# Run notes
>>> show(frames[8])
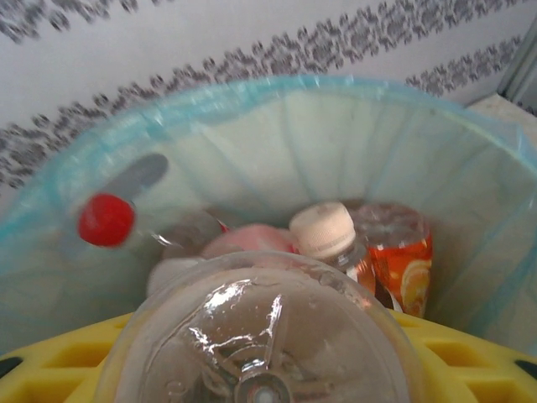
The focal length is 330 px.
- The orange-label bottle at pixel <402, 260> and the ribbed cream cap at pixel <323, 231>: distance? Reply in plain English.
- About 6.9 cm.
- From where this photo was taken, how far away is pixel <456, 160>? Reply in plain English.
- About 18.3 cm.
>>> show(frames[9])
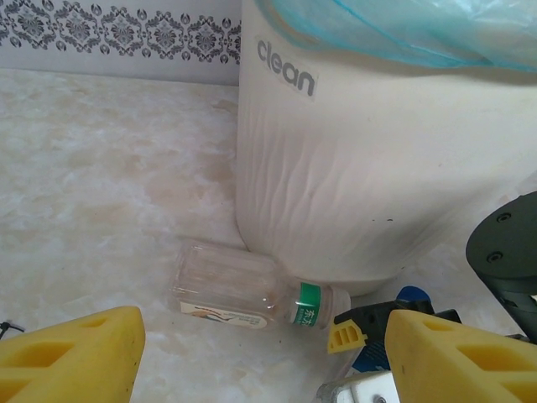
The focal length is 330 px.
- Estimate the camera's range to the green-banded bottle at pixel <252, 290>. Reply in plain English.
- I'd estimate 30.0 cm.
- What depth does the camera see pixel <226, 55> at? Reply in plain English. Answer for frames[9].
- 52.2 cm from the camera.
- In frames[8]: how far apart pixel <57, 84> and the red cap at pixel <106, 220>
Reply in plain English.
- It's about 20.1 cm.
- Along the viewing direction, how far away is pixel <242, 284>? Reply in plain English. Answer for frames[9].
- It's about 30.2 cm away.
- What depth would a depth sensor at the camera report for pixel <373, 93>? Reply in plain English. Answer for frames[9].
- Around 16.0 cm.
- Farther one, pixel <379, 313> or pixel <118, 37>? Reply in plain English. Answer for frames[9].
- The more distant is pixel <118, 37>.
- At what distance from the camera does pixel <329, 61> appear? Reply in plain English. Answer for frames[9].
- 15.5 cm or so.
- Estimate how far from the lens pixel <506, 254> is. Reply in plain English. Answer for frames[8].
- Pixel <506, 254> sits about 16.4 cm away.
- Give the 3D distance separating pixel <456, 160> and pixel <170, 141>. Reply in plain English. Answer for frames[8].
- My estimate is 17.8 cm.
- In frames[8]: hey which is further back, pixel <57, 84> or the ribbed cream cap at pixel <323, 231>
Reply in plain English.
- Pixel <57, 84> is more distant.
